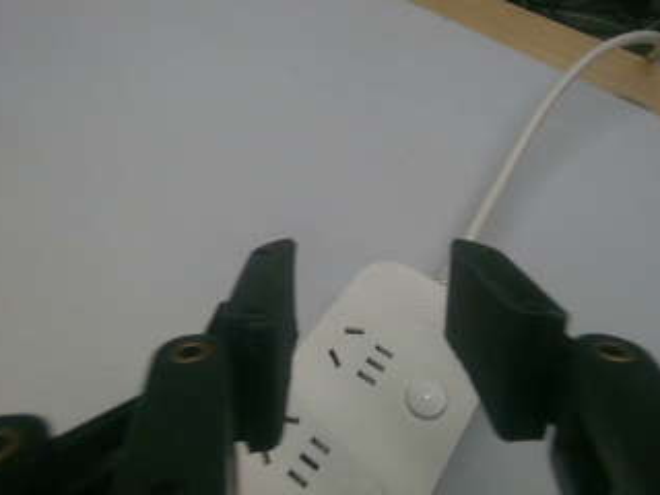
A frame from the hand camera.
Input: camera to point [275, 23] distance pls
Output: Approximately 366 mm
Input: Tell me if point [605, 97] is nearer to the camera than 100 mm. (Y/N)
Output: N
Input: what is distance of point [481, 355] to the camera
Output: Approximately 83 mm
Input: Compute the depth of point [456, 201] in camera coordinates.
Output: Approximately 258 mm
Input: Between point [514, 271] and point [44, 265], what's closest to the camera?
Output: Point [514, 271]
